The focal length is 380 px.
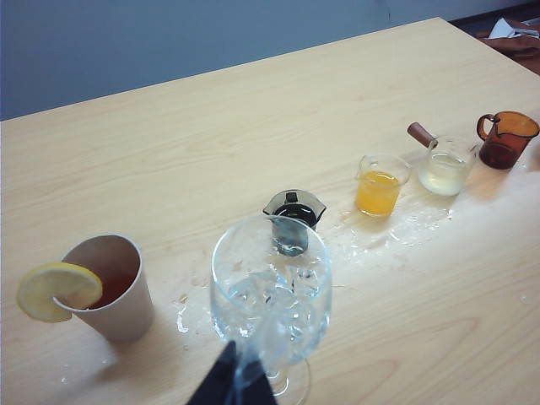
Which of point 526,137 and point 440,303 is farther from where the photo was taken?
point 526,137

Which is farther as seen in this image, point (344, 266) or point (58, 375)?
point (344, 266)

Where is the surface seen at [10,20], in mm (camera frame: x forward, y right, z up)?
(1301, -911, 625)

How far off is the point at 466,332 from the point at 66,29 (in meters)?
1.59

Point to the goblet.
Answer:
[270,291]

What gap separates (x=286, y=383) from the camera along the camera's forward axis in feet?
1.17

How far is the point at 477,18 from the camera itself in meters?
2.52

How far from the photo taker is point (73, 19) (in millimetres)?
1395

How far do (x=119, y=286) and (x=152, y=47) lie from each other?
146.0cm

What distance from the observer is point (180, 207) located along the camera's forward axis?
0.50m

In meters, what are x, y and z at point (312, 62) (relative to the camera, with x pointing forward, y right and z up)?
(0.737, 0.068, 0.270)

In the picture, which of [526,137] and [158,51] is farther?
[158,51]

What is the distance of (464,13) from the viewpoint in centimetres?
243.9

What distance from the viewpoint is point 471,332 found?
0.39m

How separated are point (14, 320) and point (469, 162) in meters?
0.56

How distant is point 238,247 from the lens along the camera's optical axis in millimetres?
225

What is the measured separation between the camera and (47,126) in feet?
1.99

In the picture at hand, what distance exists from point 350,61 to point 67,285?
0.63 m
